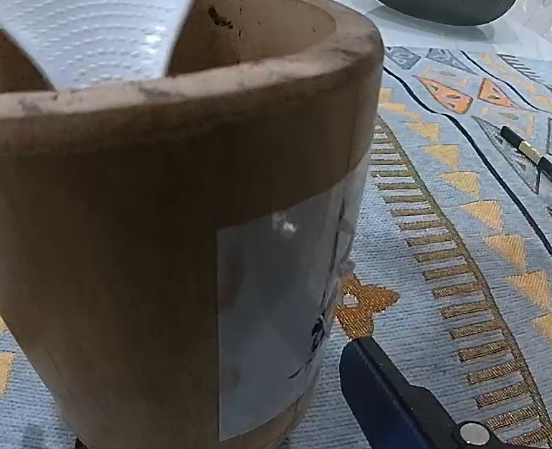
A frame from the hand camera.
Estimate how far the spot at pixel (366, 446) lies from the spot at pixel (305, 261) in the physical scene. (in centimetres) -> approx. 9.8 centimetres
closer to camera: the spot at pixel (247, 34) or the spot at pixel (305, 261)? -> the spot at pixel (305, 261)
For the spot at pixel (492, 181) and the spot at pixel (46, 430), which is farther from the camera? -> the spot at pixel (492, 181)
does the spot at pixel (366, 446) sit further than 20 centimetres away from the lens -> no
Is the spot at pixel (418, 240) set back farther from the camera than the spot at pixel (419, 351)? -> yes
